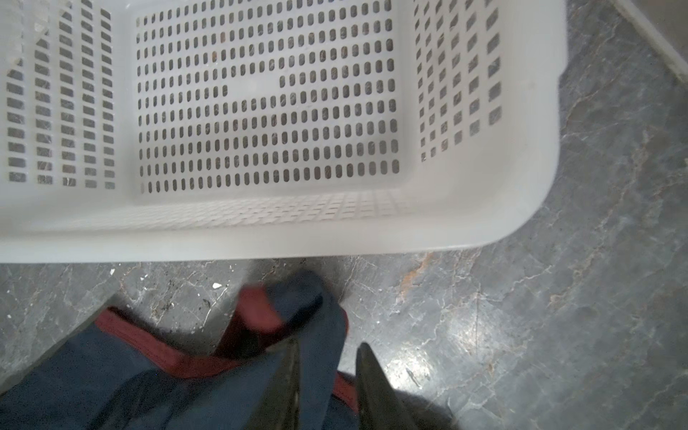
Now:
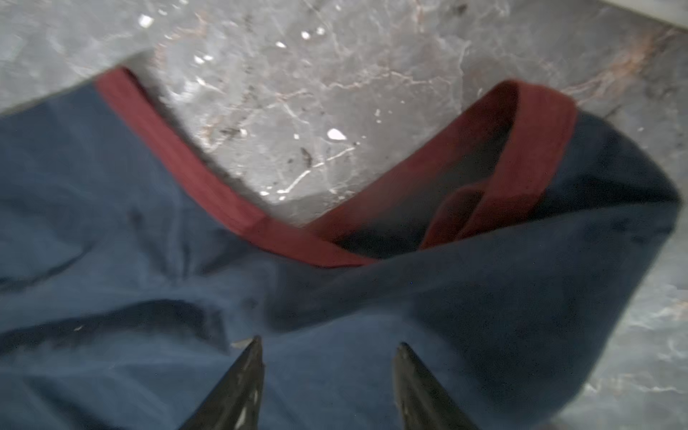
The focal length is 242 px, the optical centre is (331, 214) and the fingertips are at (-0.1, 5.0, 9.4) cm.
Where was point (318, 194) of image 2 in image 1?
[219, 319]
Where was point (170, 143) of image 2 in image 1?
[138, 335]
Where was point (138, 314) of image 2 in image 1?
out of view
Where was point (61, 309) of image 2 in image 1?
out of view
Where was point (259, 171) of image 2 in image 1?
[186, 321]
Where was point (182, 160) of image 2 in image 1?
[145, 341]
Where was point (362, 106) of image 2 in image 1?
[222, 267]
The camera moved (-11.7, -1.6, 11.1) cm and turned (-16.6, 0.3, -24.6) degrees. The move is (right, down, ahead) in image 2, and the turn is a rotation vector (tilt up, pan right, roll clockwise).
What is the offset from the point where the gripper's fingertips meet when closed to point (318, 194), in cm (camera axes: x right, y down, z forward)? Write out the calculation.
In image 1: (219, 319)
Lens distortion: small
Without the rotation = (219, 319) rotated by (16.6, -0.3, 24.6) degrees = (205, 193)
Shift in x = 205 - 318 = -113 px
Pixels from centre = 205 - 331 = -126 px
Depth = (focal length * move right - pixels from centre * move ahead) / shift = (242 * (-11.7) - (-126) * 11.1) / (-113) = (-2831.4 - (-1398.6)) / (-113) = -1432.8 / (-113) = 12.7 cm
Right of the camera = (x - centre x) * depth / focal length = (318 - 331) * 12.7 / 242 = -0.7 cm
Down from the camera = (y - centre y) * depth / focal length = (194 - 214) * 12.7 / 242 = -1.0 cm
From the fingertips = (right, down, depth) - fingertips = (-0.7, -1.0, 12.7) - (-0.1, 5.0, 9.4) = (-0.6, -6.0, 3.3) cm
Is that point where the fingertips would close? no
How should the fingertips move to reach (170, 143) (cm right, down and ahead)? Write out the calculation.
In image 1: (138, 335)
Lens distortion: small
Without the rotation = (138, 335) rotated by (16.6, -0.3, 24.6) degrees = (128, 175)
Shift in x = 128 - 170 = -42 px
Pixels from centre = 128 - 331 = -203 px
Depth = (focal length * move right - pixels from centre * move ahead) / shift = (242 * (-11.7) - (-203) * 11.1) / (-42) = (-2831.4 - (-2253.3)) / (-42) = -578.1 / (-42) = 13.8 cm
Right of the camera ~ -9.2 cm
Down from the camera ~ -3.8 cm
From the fingertips = (right, down, depth) - fingertips = (-9.2, -3.8, 13.8) - (-0.1, 5.0, 9.4) = (-9.1, -8.8, 4.4) cm
Is that point where the fingertips would close? no
